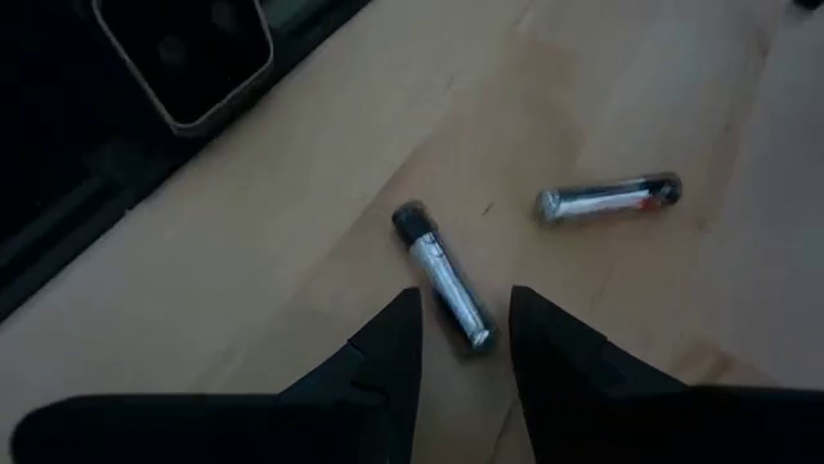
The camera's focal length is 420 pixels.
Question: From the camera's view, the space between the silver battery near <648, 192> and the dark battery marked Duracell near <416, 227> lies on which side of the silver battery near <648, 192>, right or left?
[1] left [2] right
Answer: [1] left

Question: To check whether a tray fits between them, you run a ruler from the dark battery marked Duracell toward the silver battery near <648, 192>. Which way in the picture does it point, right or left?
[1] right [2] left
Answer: [1] right

